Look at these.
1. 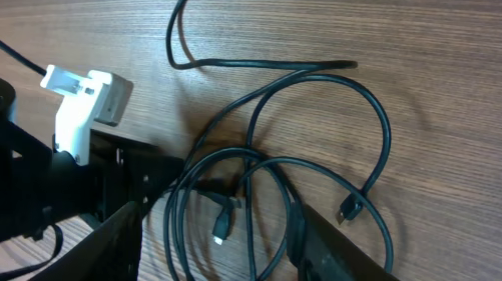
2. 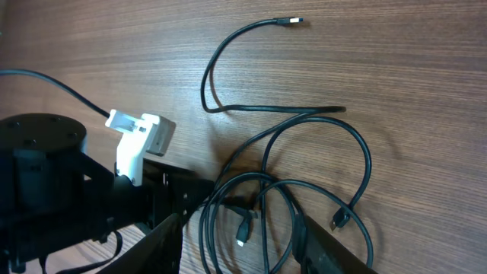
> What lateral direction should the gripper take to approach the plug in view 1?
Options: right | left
right
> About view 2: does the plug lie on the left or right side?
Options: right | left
right
